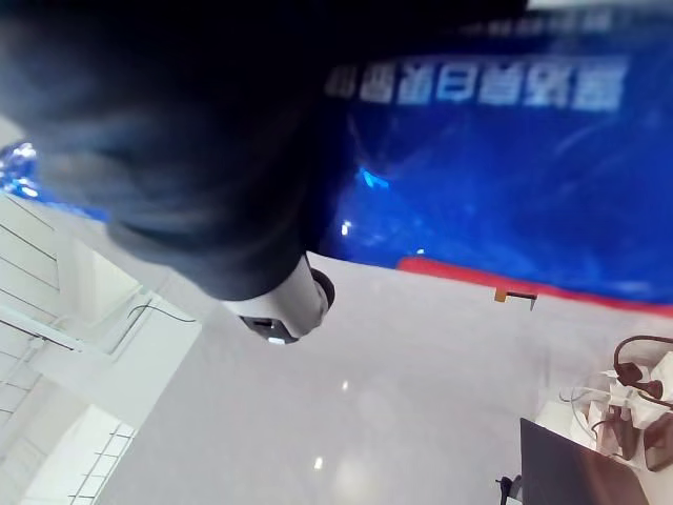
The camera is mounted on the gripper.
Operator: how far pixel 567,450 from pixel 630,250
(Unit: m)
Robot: 1.145 m
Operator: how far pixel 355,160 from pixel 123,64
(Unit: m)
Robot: 0.048 m
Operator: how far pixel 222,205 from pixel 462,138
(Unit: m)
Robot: 0.052 m
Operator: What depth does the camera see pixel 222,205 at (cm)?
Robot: 6.7 cm
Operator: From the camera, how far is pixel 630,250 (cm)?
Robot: 6.6 cm
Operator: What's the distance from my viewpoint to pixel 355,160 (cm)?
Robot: 7.7 cm
